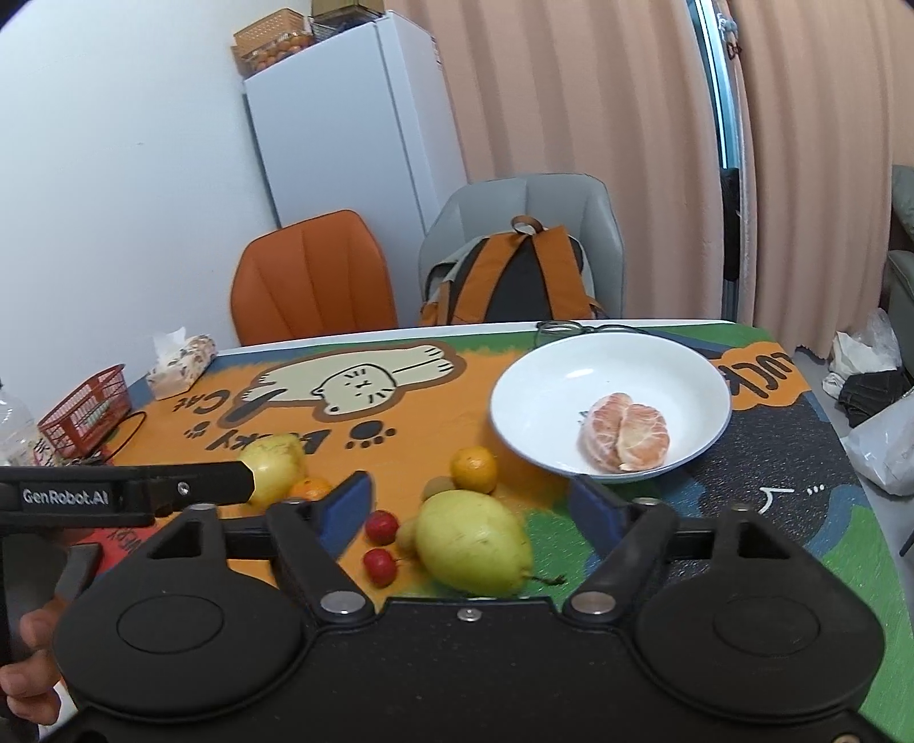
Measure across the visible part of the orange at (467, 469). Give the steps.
True size: about 3.5 cm
Endpoints: (450, 469), (497, 469)
Apparent size = 497 - 450 = 47 px
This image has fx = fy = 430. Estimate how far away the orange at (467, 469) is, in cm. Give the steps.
Depth = focal length * true size / apparent size = 430 * 3.5 / 47 = 32.0 cm
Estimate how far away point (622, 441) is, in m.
0.287
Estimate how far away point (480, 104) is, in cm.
133.9
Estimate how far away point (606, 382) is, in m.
0.400
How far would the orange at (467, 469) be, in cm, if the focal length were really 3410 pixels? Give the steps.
Depth = focal length * true size / apparent size = 3410 * 3.5 / 47 = 253.9 cm
